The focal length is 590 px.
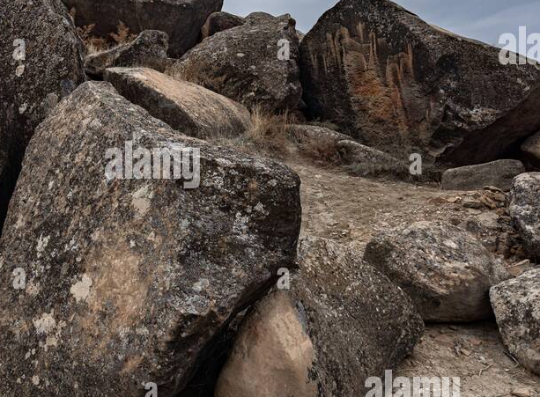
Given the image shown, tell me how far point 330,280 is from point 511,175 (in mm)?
4578

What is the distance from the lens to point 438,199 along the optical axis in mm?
6836

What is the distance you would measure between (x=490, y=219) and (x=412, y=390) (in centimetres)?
277

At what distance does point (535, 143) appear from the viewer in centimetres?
895

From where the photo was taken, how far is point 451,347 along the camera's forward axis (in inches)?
179

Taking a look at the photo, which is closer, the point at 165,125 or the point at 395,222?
the point at 165,125

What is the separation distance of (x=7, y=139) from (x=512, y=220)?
463cm

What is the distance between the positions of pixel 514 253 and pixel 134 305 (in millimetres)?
4045

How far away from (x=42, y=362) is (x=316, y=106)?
300 inches

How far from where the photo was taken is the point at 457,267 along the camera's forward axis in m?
4.82

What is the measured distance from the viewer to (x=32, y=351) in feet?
9.92

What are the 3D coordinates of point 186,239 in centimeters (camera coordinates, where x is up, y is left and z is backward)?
(-20, 42, -288)

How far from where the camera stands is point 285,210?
313 cm

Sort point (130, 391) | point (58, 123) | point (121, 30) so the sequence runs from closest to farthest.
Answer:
point (130, 391) < point (58, 123) < point (121, 30)

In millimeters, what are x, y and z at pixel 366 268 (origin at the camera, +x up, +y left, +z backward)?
(-488, -645, -4322)

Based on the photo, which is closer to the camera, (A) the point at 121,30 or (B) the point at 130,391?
(B) the point at 130,391

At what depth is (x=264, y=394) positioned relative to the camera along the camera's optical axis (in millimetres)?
3088

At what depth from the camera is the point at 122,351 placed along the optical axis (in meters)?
2.75

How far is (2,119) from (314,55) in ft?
21.2

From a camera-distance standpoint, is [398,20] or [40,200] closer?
[40,200]

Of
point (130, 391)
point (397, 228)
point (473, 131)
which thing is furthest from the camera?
point (473, 131)

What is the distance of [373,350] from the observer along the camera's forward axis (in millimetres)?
3906

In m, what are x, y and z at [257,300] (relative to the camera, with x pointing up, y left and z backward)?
(-0.56, 0.08, -3.28)
